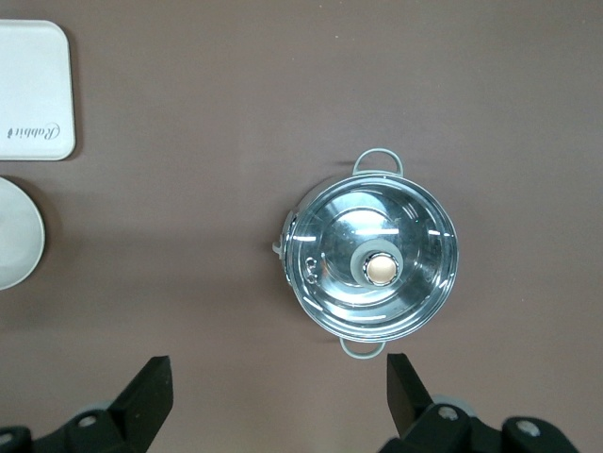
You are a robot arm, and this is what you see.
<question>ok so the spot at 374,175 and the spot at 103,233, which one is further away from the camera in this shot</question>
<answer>the spot at 103,233</answer>
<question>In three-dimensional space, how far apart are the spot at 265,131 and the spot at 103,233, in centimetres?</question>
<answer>around 33.3 cm</answer>
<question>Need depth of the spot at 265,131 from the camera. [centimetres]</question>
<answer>around 61.6 cm</answer>
